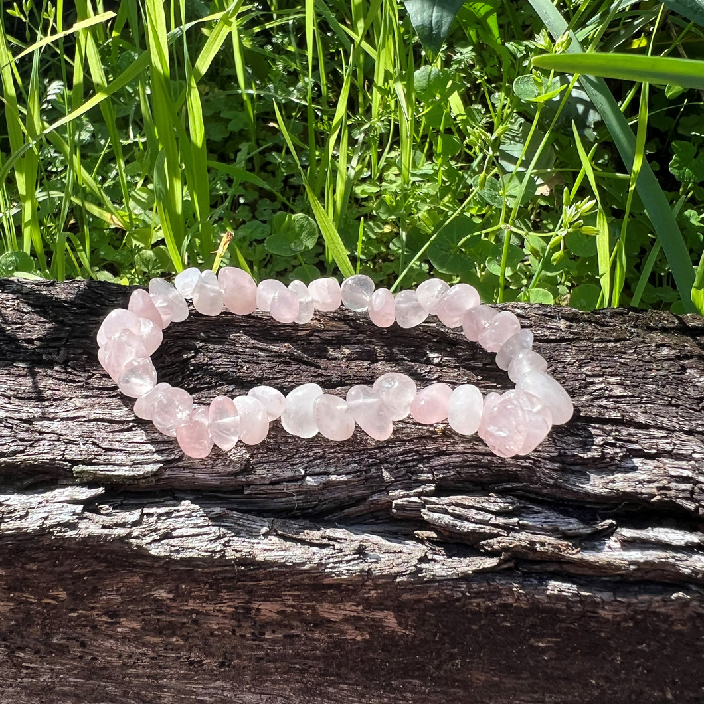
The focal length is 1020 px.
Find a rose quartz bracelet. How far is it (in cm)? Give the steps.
Location: (308, 400)
Edge pixels: (101, 348), (558, 383)
Apparent span = sqrt((558 - 101)^2 + (383 - 348)^2) = 458 px
Physical span: about 7.5 cm
Depth = focal length * physical span / apparent span = 1020 * 7.5 / 458 = 16.7 cm
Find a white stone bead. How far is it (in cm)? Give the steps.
Location: (548, 395)
Edge pixels: (524, 374), (571, 417)
Apparent span = sqrt((571 - 524)^2 + (417 - 374)^2) = 64 px
Physical span: about 1.0 cm
Depth = focal length * physical span / apparent span = 1020 * 1.0 / 64 = 15.9 cm
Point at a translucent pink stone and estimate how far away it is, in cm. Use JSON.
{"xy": [503, 426], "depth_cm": 16.0}
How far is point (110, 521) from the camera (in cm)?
15.4
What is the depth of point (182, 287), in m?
0.192
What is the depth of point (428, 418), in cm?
16.9
